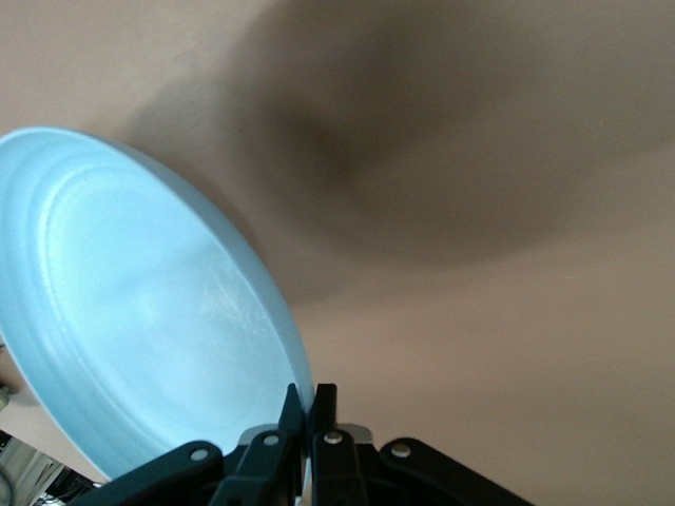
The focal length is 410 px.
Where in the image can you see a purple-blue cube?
Not in frame.
